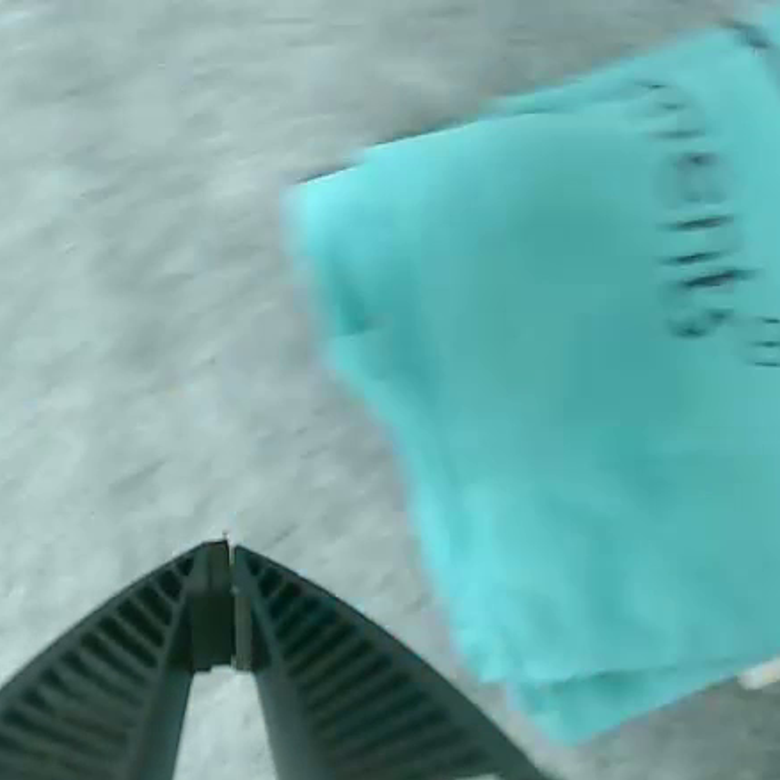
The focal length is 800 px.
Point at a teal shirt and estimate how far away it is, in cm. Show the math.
Pixel: (597, 391)
Endpoints: (553, 87), (755, 663)
Span in pixels = sqrt((755 - 553)^2 + (663 - 87)^2) = 610 px
Actual span ≈ 14.7 cm
Depth = focal length * actual span / span in pixels = 800 * 14.7 / 610 = 19.3 cm
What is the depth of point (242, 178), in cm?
22.1
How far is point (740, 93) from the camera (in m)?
0.19
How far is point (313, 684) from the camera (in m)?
0.10
